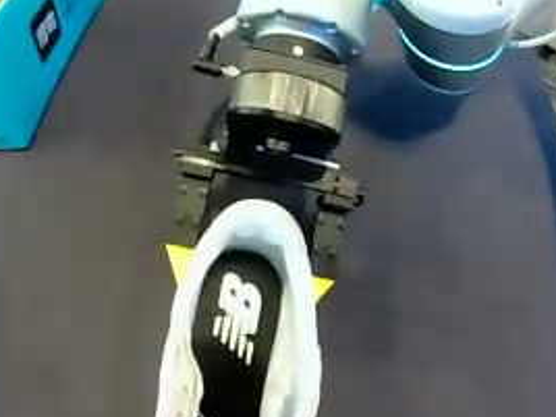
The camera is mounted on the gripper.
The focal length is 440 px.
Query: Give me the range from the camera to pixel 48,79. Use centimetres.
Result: 40.0 centimetres.
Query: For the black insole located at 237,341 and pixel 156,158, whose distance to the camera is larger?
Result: Pixel 156,158.
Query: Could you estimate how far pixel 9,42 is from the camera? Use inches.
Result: 12.1 inches.
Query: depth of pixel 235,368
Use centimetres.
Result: 27.9 centimetres.
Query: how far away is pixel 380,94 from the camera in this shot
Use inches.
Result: 18.9 inches.
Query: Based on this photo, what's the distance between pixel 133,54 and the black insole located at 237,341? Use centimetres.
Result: 34.4 centimetres.
